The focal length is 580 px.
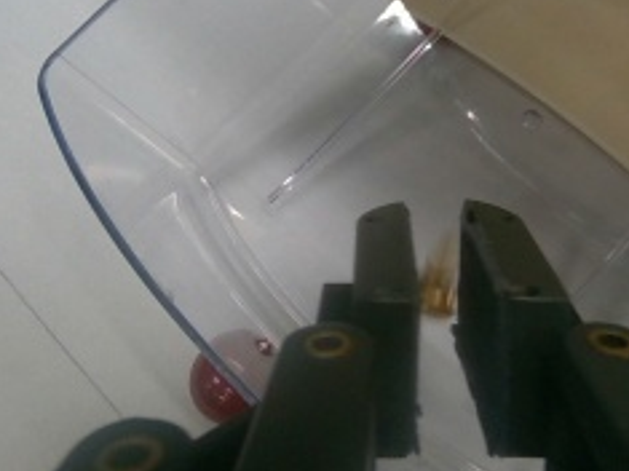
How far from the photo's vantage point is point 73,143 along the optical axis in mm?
178

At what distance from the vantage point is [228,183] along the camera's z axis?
0.168 m

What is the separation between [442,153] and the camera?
16.5 cm

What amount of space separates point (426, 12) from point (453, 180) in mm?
49

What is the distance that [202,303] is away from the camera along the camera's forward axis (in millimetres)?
154

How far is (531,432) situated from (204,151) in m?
0.127

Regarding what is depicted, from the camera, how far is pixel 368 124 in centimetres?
17.2

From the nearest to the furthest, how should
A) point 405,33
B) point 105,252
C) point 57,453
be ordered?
point 57,453 < point 105,252 < point 405,33

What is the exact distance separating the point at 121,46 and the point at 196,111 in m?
0.037

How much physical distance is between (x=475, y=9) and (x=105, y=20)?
120 mm

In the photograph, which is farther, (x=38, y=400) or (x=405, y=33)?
(x=405, y=33)

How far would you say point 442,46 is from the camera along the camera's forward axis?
7.13 inches

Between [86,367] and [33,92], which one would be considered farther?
[33,92]

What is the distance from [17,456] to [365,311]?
10.9 cm

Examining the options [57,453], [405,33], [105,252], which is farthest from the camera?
[405,33]

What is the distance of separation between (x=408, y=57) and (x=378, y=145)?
0.035m

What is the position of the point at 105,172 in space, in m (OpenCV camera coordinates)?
(-0.059, -0.018, 0.173)

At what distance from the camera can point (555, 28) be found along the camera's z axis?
15.6 centimetres

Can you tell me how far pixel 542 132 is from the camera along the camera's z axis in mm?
165

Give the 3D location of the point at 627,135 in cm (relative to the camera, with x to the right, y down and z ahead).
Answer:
(8.0, -2.6, 13.9)

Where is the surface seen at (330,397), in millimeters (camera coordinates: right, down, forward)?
(2, 17, 62)

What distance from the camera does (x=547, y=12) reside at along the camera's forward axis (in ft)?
0.519

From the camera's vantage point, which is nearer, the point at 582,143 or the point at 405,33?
the point at 582,143
